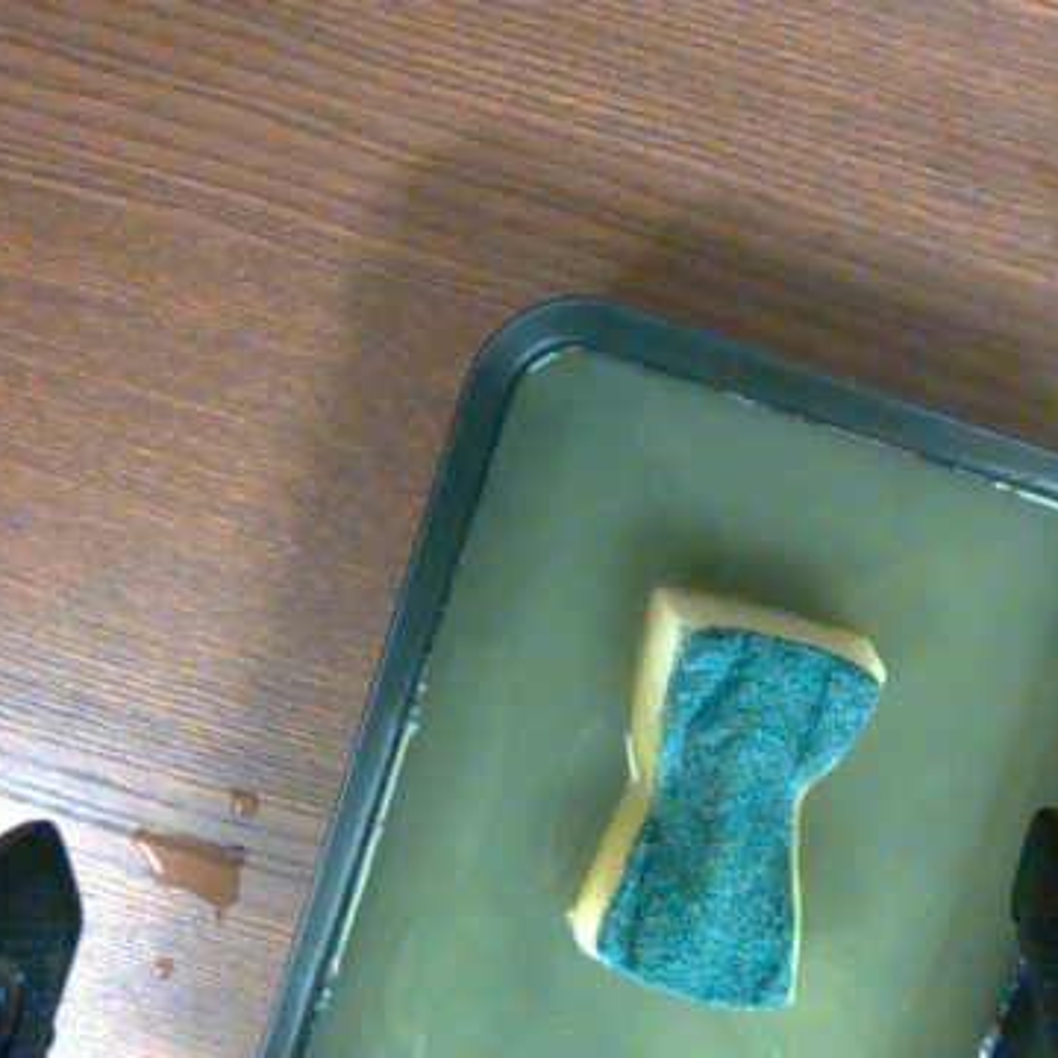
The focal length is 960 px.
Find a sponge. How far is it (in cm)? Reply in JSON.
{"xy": [762, 680], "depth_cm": 21.7}
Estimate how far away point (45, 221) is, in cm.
24.3
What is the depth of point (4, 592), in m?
0.253
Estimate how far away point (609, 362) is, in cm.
23.6
